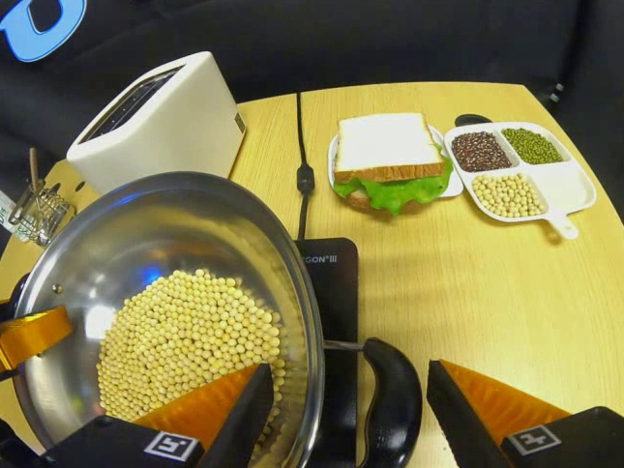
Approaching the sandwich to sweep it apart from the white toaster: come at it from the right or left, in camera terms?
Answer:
left
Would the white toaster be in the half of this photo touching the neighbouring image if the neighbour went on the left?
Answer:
yes
